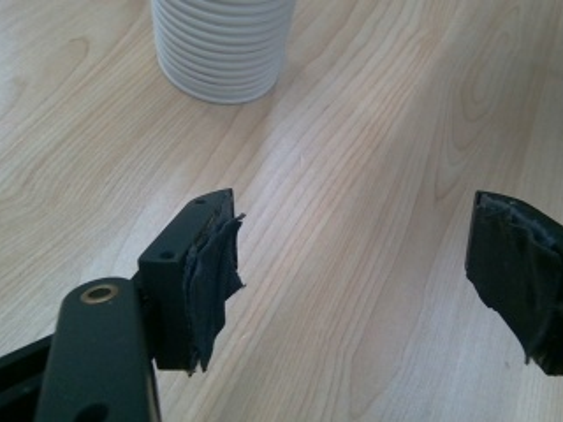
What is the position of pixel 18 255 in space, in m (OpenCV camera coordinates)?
(-0.109, 0.019, 0.168)

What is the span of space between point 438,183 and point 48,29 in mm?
241

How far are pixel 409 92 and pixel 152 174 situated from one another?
174 mm

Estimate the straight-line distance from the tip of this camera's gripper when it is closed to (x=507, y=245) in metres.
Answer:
0.042

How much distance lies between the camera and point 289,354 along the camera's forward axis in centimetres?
16.7

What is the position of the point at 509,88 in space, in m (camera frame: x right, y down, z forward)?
(0.175, -0.094, 0.277)

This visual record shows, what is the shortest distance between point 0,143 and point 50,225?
0.051 m

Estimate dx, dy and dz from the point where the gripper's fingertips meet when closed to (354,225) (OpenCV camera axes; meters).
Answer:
(0.019, 0.006, 0.090)

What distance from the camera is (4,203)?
177 millimetres

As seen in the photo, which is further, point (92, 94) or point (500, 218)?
point (92, 94)

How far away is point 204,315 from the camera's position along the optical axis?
7.9 cm

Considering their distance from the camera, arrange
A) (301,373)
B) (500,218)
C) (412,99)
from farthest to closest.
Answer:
1. (412,99)
2. (301,373)
3. (500,218)

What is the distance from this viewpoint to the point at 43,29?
22.4 centimetres

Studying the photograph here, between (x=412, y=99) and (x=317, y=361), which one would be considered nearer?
(x=317, y=361)

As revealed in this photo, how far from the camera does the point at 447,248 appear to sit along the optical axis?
20.4cm

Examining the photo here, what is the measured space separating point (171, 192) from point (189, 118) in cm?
4.7

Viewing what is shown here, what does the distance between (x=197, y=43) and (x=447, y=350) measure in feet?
0.629

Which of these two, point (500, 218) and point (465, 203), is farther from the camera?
point (465, 203)

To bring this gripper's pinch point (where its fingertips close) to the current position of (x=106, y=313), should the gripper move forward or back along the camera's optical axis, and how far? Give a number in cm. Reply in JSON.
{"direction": "back", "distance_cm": 4.5}

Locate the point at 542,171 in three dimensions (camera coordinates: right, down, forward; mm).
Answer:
(178, -27, 244)

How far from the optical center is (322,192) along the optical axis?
0.207 m

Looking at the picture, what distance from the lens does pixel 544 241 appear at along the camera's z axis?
7.6cm

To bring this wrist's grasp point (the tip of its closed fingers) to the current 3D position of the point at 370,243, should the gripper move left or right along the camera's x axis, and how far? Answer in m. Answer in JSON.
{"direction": "right", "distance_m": 0.027}

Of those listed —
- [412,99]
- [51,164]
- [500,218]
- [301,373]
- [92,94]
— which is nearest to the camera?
[500,218]

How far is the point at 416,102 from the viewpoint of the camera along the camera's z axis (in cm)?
25.2

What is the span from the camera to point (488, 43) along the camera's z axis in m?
0.299

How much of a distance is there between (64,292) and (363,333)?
0.426 feet
